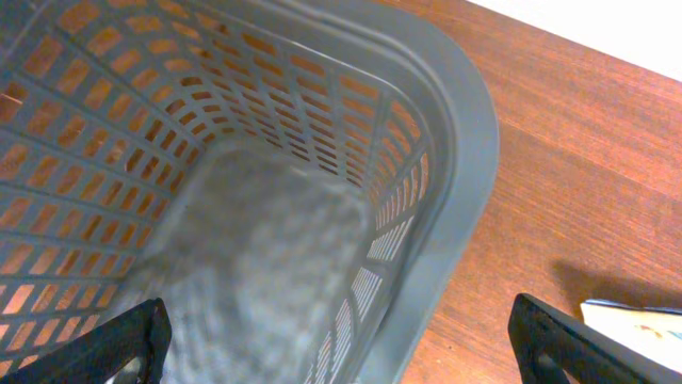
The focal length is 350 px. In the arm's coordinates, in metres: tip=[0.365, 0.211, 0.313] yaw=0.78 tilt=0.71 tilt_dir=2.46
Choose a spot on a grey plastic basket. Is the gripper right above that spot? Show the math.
Grey plastic basket: at (143, 80)
Spot straight below the gripper: (364, 288)
Offset right in the image ≈ -0.188 m
Offset up in the image ≈ 0.176 m
Image right, in the arm's axes = (cos(yaw), sin(yaw)) = (cos(0.78), sin(0.78)) = (0.711, 0.703)
Image up, in the arm's axes = (-sin(yaw), cos(yaw)) = (-0.703, 0.711)
Move = offset right × image right + offset up × image up = -0.188 × (0.711, 0.703) + 0.176 × (-0.703, 0.711) = (-0.257, -0.007) m
Target = tip + move = (0.365, 0.211) + (-0.257, -0.007) = (0.108, 0.204) m
Distance to move = √((-0.257)² + (-0.007)²) = 0.257 m
Lined up (within 0.02 m)? 0.257 ≥ 0.02, so no
